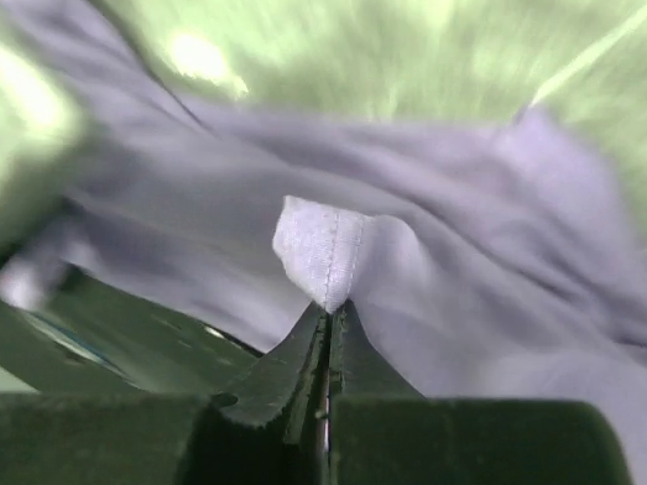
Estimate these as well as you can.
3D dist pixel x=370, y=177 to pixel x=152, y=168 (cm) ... 10.0
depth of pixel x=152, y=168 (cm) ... 22.8
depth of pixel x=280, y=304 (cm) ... 24.5
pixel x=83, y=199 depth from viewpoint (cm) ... 23.4
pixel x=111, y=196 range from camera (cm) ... 23.3
